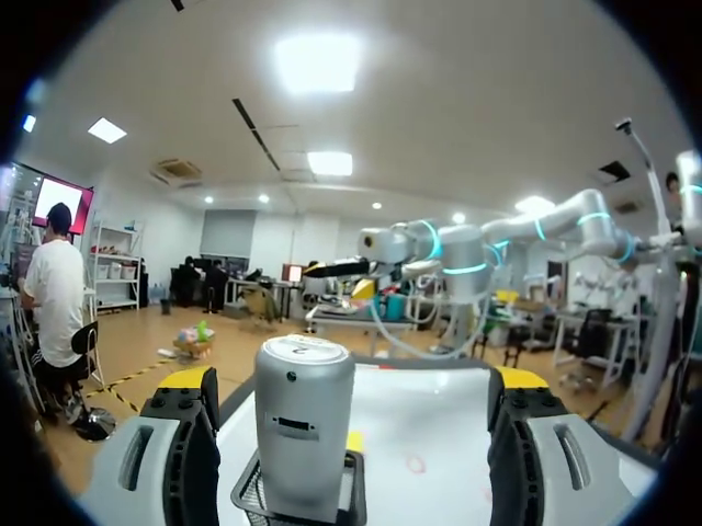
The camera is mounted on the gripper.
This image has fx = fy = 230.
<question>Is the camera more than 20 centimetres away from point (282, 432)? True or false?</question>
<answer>false</answer>
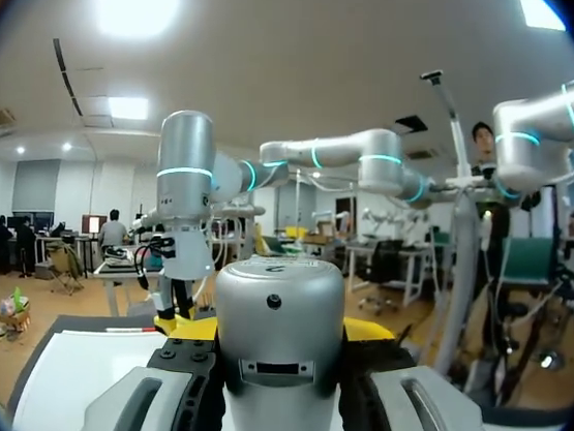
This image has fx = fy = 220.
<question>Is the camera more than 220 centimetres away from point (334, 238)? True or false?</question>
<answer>true</answer>
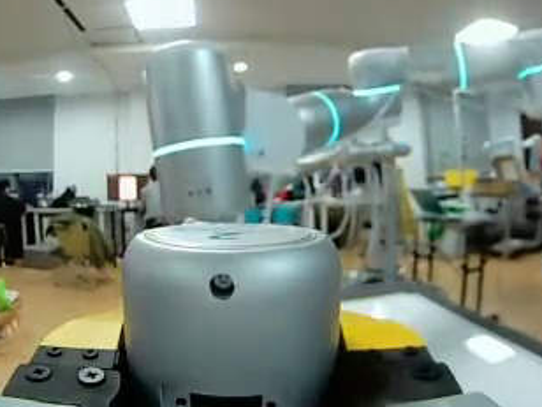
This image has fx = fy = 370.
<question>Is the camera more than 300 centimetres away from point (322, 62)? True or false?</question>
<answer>true</answer>
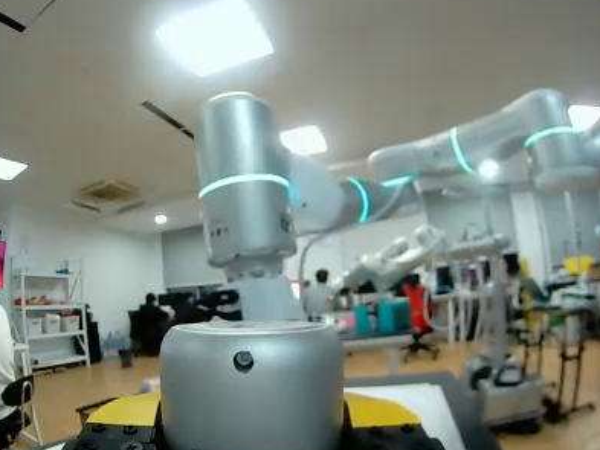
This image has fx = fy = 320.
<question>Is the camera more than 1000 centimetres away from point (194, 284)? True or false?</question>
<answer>false</answer>
